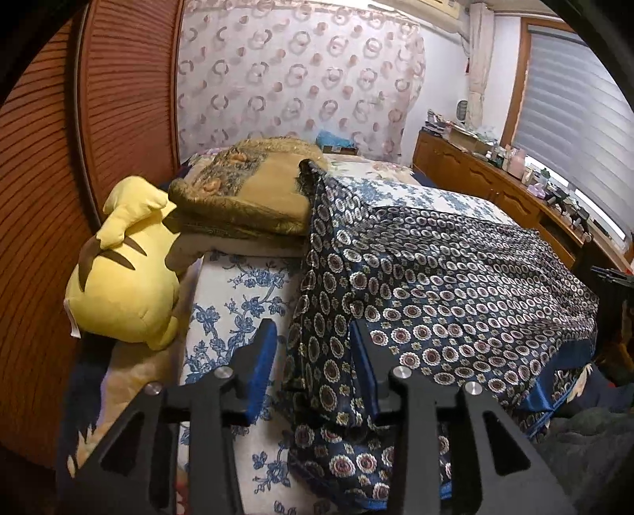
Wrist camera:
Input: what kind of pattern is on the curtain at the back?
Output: rings or loops
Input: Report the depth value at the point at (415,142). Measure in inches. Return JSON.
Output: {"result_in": 82.9}
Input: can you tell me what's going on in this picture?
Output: a gripper is reaching over a bed with a dark patterned cloth spread on it, a yellow plush toy to the left and a long wooden cabinet by the window.
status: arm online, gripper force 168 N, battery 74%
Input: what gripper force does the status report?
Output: 168 N
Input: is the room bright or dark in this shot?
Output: fairly bright
